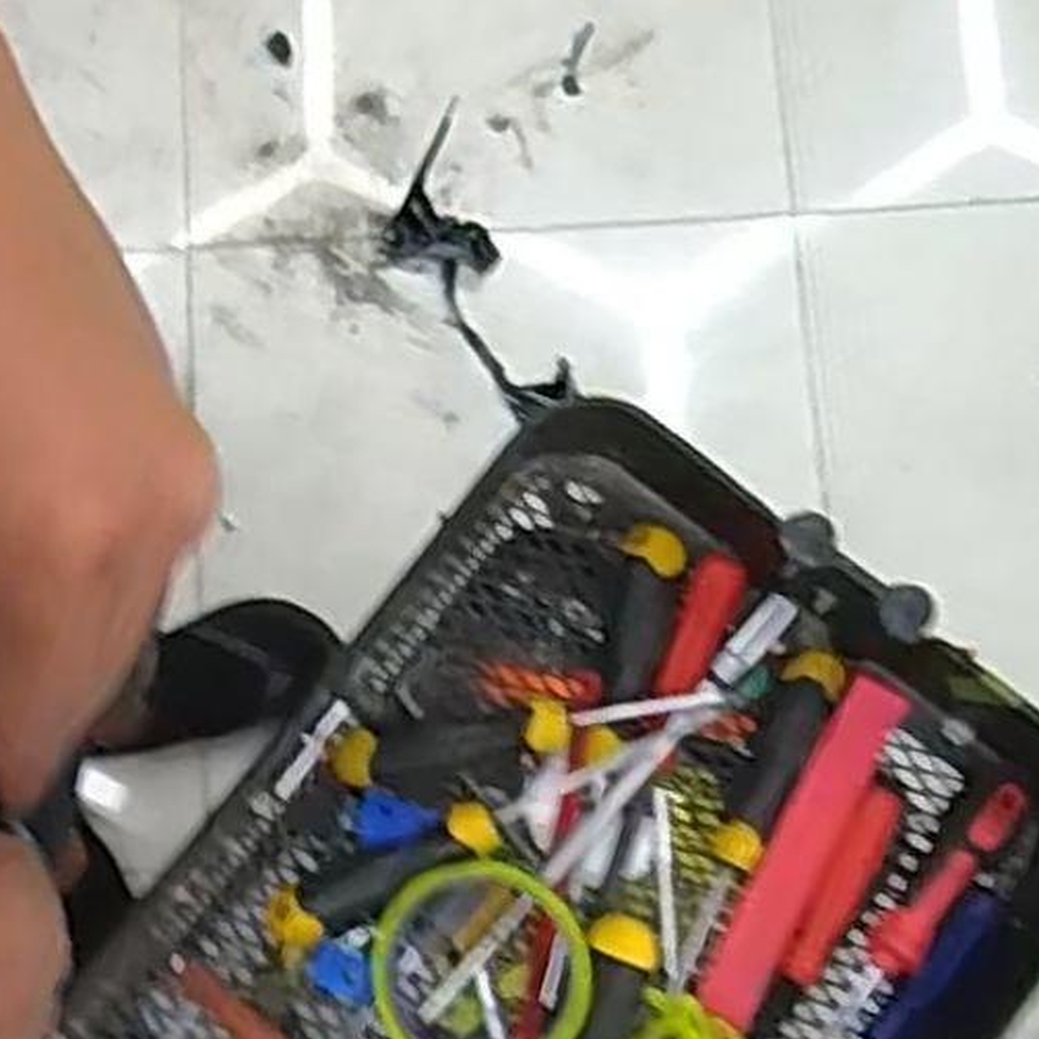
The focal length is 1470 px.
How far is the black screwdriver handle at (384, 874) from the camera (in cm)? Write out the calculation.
Edge pixels: (268, 935), (491, 814)
Physical size ≈ 11.0 cm
Size in pixels = √((491 − 268)² + (935 − 814)²) = 254 px
Depth = focal length × physical size / size in pixels = 1470 × 11.0 / 254 = 63.7 cm
